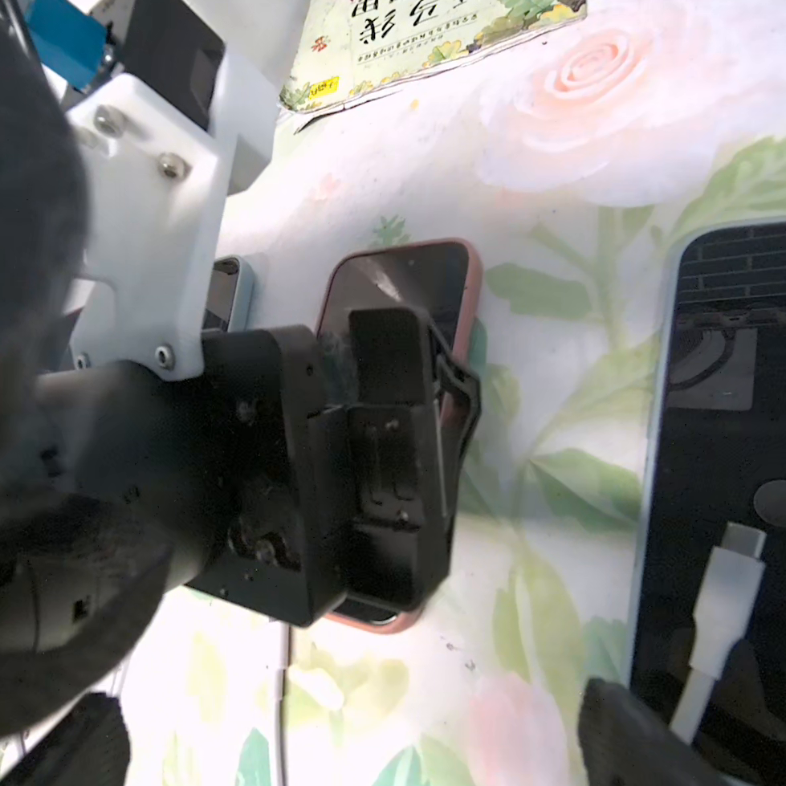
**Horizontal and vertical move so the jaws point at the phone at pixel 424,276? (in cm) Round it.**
4 centimetres right and 3 centimetres up.

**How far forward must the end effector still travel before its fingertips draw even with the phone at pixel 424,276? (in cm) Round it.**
Approx. 17 centimetres.

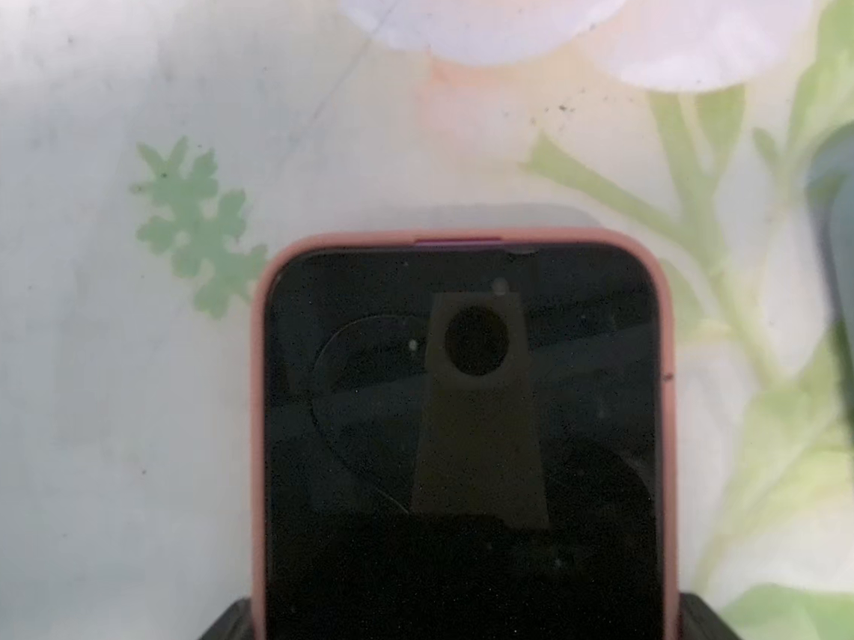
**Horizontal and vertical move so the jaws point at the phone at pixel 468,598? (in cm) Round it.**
0 centimetres right and 1 centimetre up.

